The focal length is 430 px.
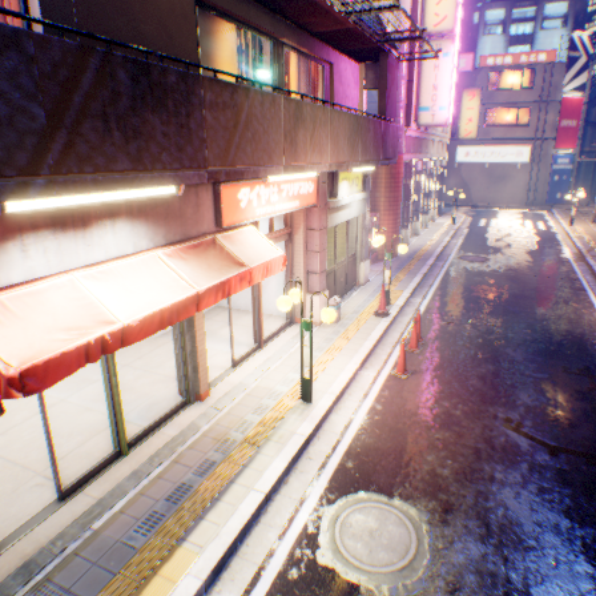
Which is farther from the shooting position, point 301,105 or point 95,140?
point 301,105

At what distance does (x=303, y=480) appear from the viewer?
6.56m

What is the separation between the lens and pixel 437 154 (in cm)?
2647

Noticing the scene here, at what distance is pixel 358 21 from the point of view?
8786 mm

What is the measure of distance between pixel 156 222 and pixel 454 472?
5.84 metres

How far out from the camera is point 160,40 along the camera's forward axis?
5914 millimetres

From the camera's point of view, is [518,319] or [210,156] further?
[518,319]

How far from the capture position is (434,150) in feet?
83.4

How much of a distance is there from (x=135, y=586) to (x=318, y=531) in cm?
221

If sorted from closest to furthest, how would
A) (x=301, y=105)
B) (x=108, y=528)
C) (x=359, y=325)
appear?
(x=108, y=528)
(x=301, y=105)
(x=359, y=325)

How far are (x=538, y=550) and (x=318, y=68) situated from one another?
11.4 m

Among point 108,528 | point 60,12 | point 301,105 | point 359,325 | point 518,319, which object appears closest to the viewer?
point 60,12

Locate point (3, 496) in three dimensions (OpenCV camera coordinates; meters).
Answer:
(-4.04, 2.72, 6.17)

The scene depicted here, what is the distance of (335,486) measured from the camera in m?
6.46

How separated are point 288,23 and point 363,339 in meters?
7.47

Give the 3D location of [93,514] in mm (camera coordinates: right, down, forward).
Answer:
(-2644, 2796, 5799)

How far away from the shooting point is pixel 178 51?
6.26m

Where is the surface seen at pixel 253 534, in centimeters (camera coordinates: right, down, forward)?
(-56, 304, 570)

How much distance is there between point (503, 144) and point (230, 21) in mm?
36629

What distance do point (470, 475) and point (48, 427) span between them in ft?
19.7

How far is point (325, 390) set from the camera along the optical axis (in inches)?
338

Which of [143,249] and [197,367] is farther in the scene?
[197,367]

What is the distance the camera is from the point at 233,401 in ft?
27.2
